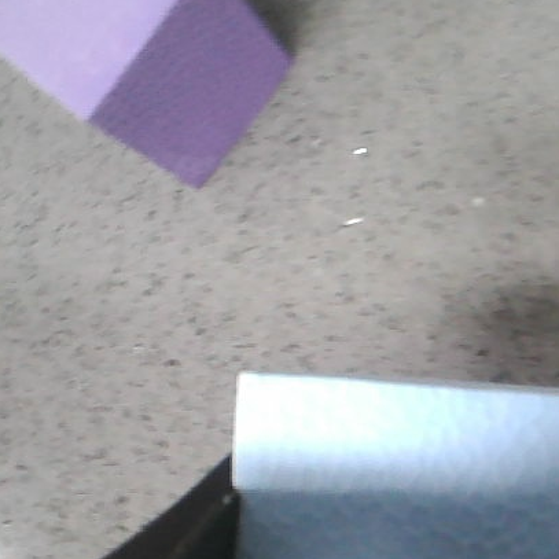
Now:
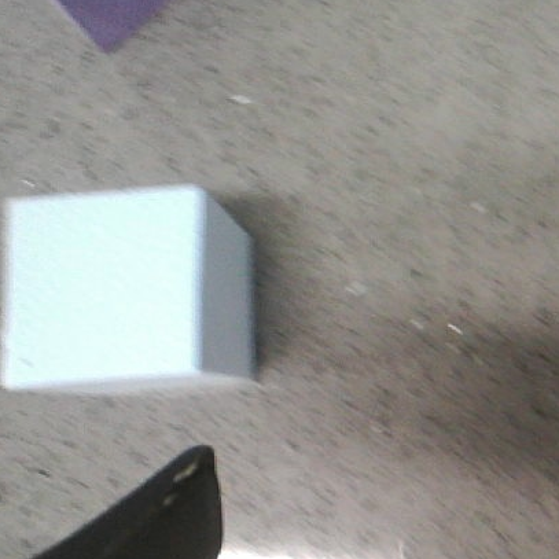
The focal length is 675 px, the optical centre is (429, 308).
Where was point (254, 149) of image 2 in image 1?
[372, 274]
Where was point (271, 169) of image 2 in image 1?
[394, 297]
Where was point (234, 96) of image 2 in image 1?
[341, 216]
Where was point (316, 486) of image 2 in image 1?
out of view
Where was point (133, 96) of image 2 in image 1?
[233, 233]
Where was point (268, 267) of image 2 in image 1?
hidden
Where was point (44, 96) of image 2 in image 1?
[140, 247]
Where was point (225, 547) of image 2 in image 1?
out of view
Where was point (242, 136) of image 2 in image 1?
[356, 262]
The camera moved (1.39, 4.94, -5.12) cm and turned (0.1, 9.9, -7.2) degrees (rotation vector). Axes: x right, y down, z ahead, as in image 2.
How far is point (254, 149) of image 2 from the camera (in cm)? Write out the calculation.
Same point in image 1: (372, 274)
Lens distortion: small
Corrected for the turn = (372, 274) rotated by (-0.1, -9.9, 7.2) degrees = (257, 260)
Disparity in y = 260 - 149 = 111 px
Pixels from centre = 260 - 308 = -48 px
Depth = (focal length · move down - pixels from centre · move ahead) / disparity = (675 · 4.94 - (-48) · (-5.12)) / 111 = (3334.5 - 245.76) / 111 = 3088.74 / 111 = 27.8 cm
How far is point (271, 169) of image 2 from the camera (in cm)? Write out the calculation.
Same point in image 1: (394, 297)
Lens distortion: small
Corrected for the turn = (394, 297) rotated by (-0.1, -9.9, 7.2) degrees = (277, 286)
Disparity in y = 286 - 169 = 117 px
Pixels from centre = 286 - 308 = -22 px
Depth = (focal length · move down - pixels from centre · move ahead) / disparity = (675 · 4.94 - (-22) · (-5.12)) / 117 = (3334.5 - 112.64) / 117 = 3221.86 / 117 = 27.5 cm
